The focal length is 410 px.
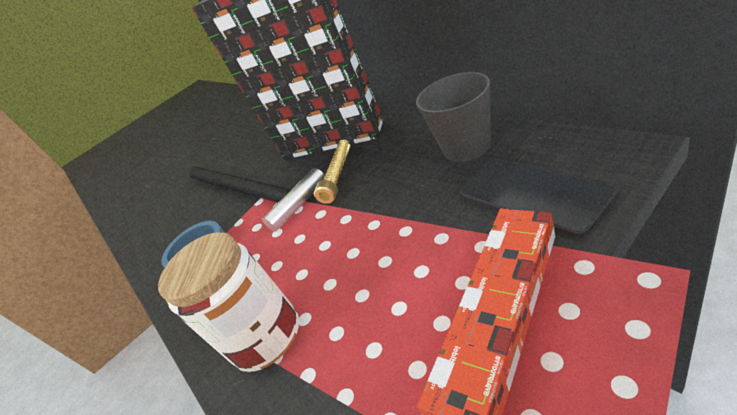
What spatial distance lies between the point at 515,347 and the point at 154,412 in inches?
66.22

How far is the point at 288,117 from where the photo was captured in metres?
0.670

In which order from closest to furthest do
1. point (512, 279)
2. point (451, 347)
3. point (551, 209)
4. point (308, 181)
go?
1. point (451, 347)
2. point (512, 279)
3. point (551, 209)
4. point (308, 181)

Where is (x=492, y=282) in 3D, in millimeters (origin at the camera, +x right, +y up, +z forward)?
(104, -62, 343)

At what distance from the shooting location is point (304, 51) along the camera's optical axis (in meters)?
0.588

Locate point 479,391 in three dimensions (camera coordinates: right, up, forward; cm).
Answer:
(7.7, -12.7, 28.2)

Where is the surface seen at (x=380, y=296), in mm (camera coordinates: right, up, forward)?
(12, -91, 421)

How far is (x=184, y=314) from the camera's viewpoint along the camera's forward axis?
0.346 metres

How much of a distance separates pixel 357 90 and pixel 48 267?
1.650 m

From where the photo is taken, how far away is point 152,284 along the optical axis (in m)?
0.595

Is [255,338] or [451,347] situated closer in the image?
[451,347]

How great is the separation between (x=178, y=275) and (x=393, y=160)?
34.3 cm

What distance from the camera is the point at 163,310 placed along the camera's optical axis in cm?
54.0

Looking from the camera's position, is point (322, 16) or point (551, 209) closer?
point (551, 209)

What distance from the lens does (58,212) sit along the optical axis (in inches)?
62.55

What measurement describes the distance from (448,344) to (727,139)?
52.0 centimetres

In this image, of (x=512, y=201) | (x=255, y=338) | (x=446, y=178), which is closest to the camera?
(x=255, y=338)

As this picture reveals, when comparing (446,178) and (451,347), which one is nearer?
(451,347)

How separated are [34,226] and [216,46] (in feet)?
4.717

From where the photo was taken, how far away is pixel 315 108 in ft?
2.129

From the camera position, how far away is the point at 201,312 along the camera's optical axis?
0.343 metres

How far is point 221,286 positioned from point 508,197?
30.5 cm

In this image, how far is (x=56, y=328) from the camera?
168.9cm
